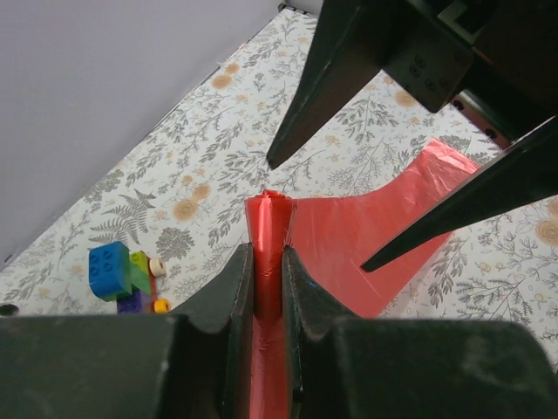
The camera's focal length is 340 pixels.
Measured from the camera, the point at (139, 230) is 555 millimeters away.
Relative to the camera, the point at (41, 115) sits at a depth of 501 millimeters.
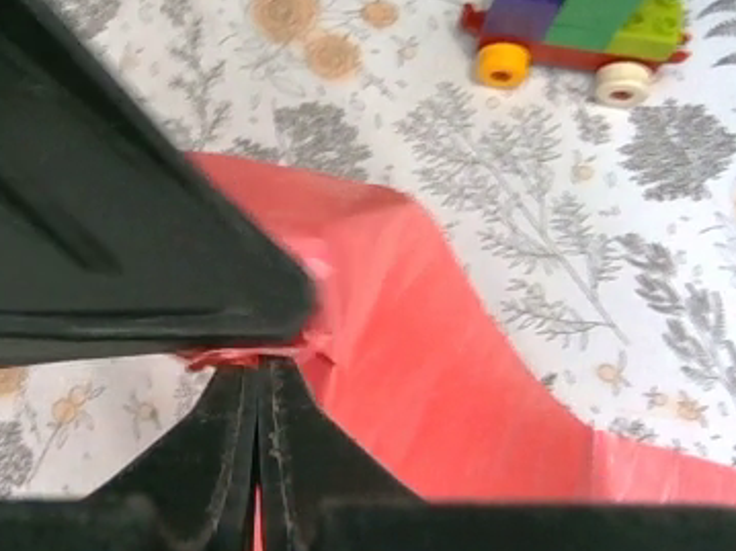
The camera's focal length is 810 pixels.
Measured from the camera, the point at (509, 289) is 429 millimeters away.
Relative to the camera, the point at (275, 136) sits at a depth of 443 millimeters.
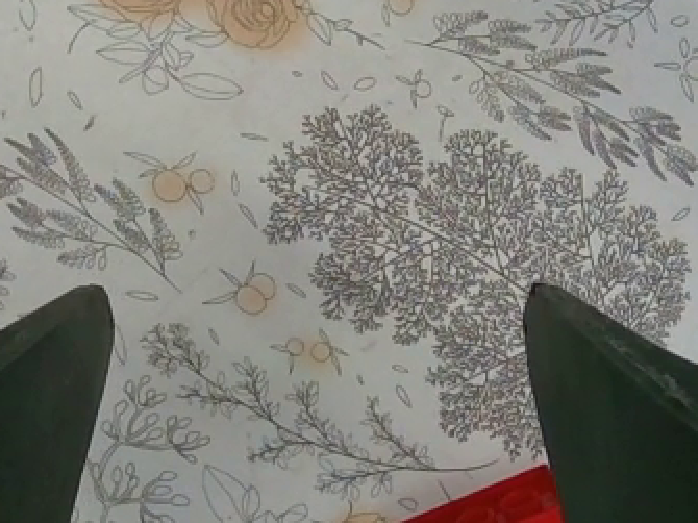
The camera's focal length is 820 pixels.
Measured from the camera, the point at (228, 128) is 275 millimeters away.
Relative to the camera, the point at (680, 378) sits at a depth of 104 millimeters.
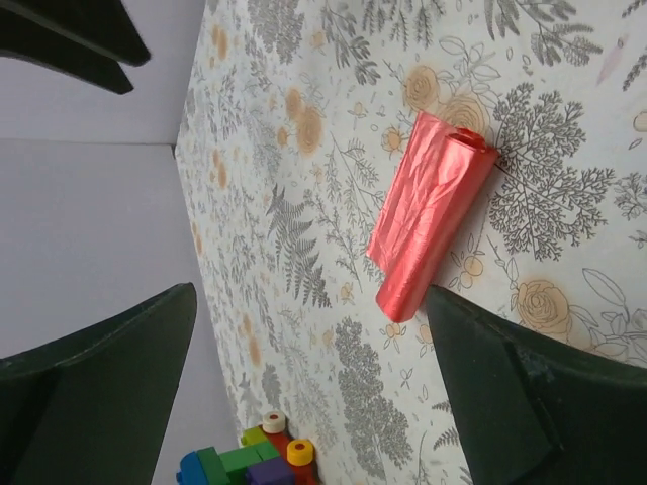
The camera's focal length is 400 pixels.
Measured from the camera, the point at (155, 392) is 113 millimeters away.
Relative to the camera, the point at (219, 279) sits at a depth of 652 millimeters.
